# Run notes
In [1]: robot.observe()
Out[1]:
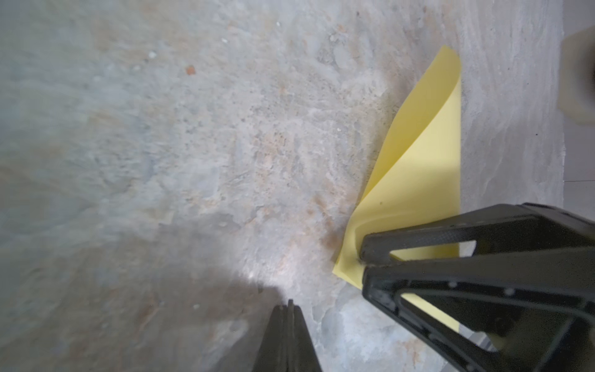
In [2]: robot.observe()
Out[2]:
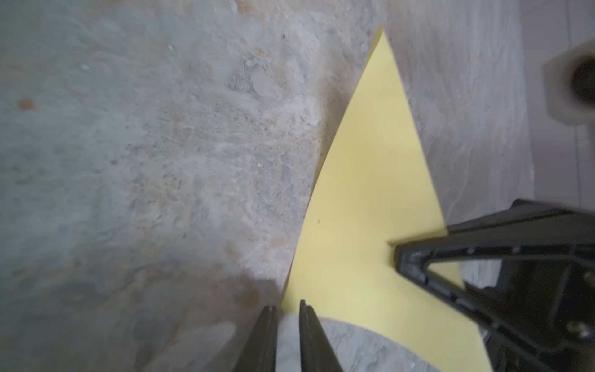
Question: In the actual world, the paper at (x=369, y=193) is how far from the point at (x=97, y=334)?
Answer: approx 12.6 cm

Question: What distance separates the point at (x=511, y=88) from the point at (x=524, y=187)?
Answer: ~14.4 cm

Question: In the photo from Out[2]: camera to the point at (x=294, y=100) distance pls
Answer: Depth: 10.4 cm.

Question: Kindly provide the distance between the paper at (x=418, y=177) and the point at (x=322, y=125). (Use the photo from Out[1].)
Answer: They're about 5.9 cm apart.

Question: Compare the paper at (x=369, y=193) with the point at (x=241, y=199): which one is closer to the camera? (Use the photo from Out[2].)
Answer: The point at (x=241, y=199) sits closer.

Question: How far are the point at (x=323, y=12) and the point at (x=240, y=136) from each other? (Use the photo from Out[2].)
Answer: Approximately 8.7 cm.

